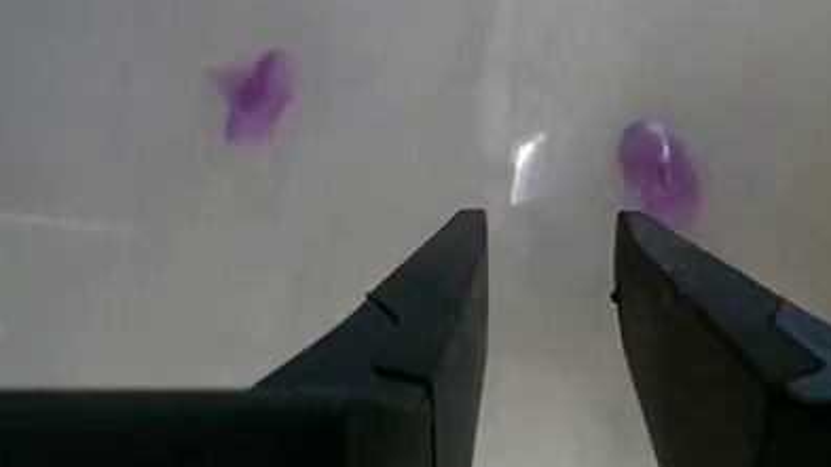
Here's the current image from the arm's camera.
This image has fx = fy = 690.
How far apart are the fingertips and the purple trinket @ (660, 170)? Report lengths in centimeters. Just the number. 4.9
